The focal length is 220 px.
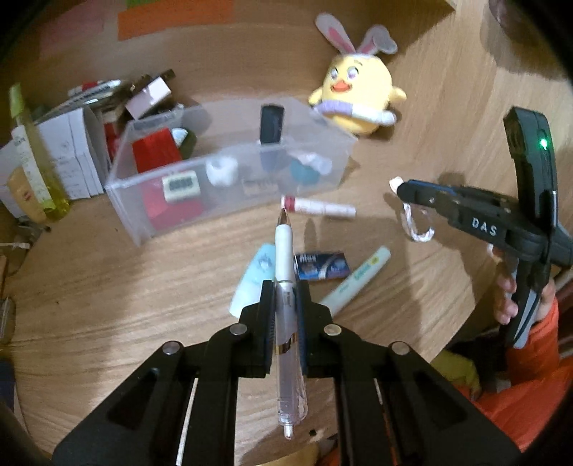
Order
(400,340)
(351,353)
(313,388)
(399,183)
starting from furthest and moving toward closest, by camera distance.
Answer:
1. (399,183)
2. (400,340)
3. (313,388)
4. (351,353)

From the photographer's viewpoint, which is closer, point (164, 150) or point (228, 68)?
point (164, 150)

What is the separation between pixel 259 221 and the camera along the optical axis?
0.228 metres

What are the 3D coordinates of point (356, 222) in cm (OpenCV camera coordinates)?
(8.1, -1.1, 24.4)

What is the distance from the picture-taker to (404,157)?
387 mm

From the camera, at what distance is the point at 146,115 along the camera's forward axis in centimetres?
25.6

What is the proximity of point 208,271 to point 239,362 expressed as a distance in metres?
0.132

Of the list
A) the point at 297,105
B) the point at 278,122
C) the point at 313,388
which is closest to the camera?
the point at 313,388

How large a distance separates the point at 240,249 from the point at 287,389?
0.456ft

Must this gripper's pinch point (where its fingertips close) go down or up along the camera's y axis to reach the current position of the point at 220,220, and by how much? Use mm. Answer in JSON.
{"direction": "up", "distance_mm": 47}

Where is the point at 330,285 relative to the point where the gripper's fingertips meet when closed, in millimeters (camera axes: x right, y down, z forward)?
(39, 13, 56)

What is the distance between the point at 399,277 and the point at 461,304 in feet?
0.303

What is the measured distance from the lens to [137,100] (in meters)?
0.233

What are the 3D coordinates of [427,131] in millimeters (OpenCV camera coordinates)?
(277, -197, 332)

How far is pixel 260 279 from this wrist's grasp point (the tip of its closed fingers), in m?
0.043

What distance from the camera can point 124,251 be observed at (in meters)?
0.181

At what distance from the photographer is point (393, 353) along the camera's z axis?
59 millimetres

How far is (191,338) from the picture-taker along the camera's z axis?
0.142m

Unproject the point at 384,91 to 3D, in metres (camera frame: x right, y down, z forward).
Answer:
(0.181, -0.259, 0.316)

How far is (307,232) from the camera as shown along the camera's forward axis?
0.740 feet

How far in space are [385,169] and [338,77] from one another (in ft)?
0.654

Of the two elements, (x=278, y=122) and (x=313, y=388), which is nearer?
(x=313, y=388)

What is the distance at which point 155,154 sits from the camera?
21.3cm

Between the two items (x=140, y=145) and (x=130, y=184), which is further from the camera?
(x=140, y=145)

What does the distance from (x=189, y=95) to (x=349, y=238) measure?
37.7cm

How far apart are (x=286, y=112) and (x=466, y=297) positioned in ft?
1.219

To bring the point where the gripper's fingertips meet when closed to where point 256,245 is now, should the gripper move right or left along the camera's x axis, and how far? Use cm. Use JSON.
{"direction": "left", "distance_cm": 2.8}
